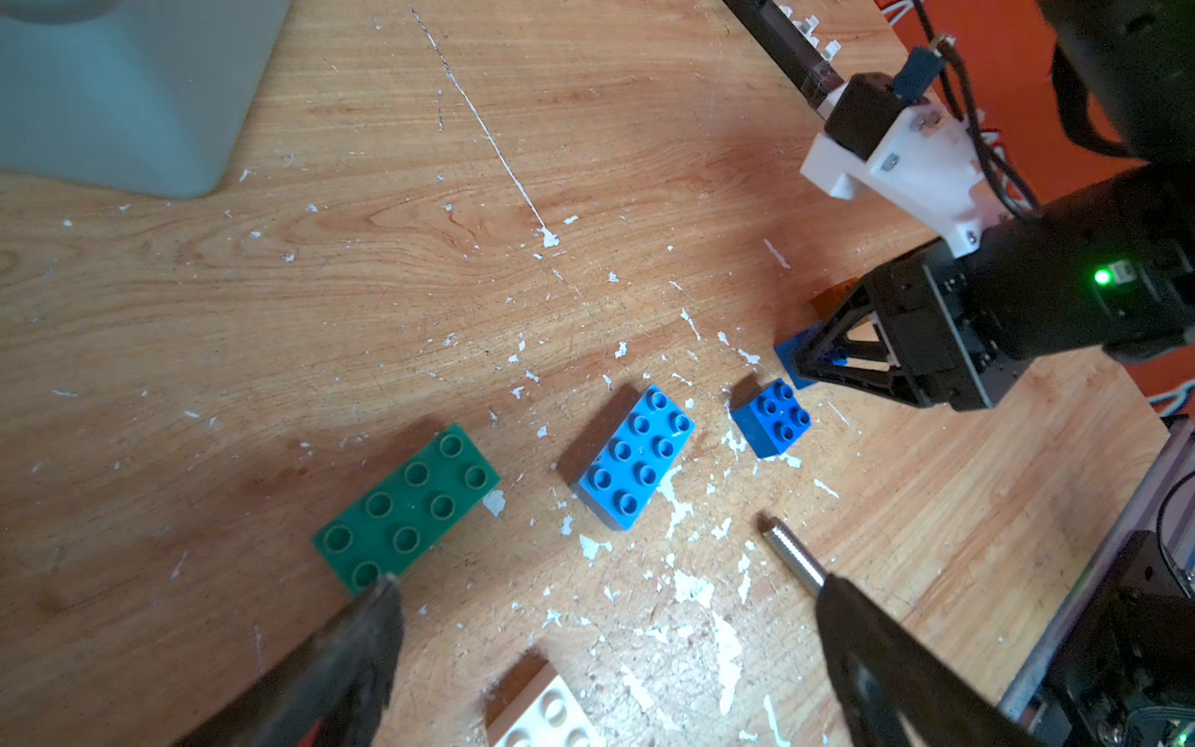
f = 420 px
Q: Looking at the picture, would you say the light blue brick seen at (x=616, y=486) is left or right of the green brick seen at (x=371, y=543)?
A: Right
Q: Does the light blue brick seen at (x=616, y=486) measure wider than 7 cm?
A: No
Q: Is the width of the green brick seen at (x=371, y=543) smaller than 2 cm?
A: No
